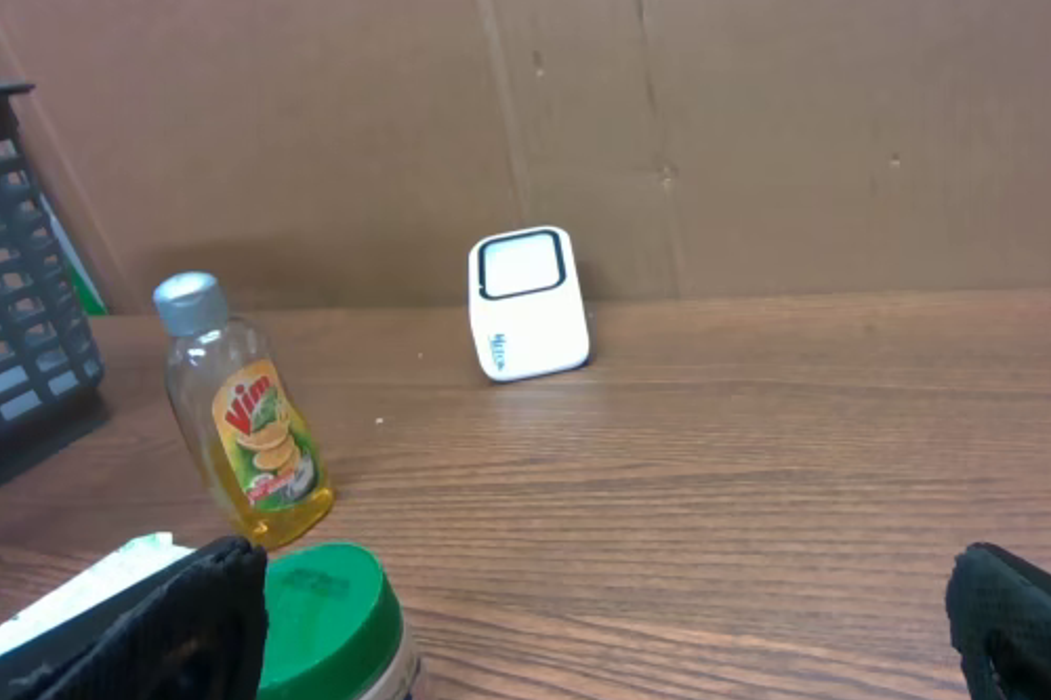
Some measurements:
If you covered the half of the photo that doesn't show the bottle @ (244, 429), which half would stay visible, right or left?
Left.
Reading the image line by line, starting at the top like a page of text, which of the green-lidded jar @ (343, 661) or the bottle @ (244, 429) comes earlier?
The bottle.
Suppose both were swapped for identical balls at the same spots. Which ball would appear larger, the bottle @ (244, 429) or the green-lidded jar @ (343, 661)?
The green-lidded jar.
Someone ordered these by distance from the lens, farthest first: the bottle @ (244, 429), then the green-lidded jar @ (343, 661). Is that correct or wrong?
Correct.
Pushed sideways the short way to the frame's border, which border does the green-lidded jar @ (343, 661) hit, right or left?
Left.
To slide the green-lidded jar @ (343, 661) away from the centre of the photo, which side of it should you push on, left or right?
Right.
